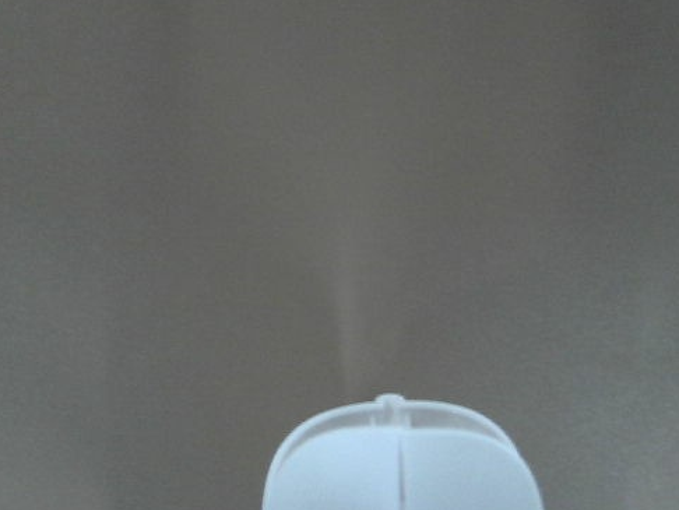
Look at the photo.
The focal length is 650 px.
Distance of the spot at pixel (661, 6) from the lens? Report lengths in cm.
16.9 centimetres

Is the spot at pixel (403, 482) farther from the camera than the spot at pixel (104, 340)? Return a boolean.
false

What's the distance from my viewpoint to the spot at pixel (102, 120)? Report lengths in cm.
16.5 centimetres

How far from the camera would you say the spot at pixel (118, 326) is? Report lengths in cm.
17.7 centimetres

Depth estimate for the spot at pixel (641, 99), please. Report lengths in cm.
17.4 centimetres

